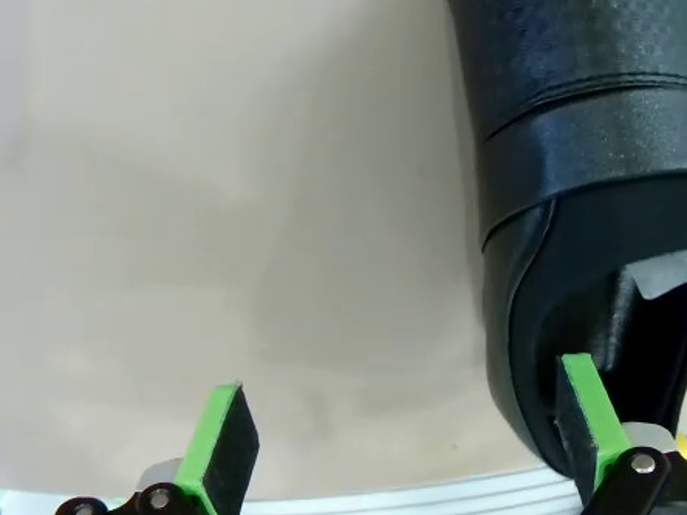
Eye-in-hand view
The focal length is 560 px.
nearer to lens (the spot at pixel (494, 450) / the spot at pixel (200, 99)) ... the spot at pixel (200, 99)
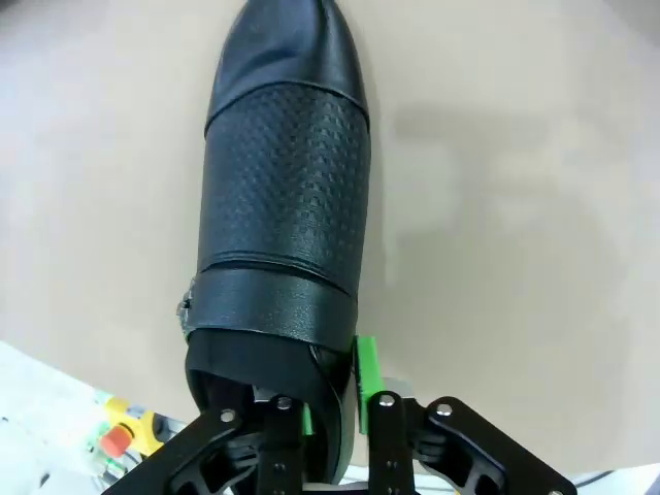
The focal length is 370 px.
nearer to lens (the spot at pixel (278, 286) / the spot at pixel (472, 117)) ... the spot at pixel (278, 286)
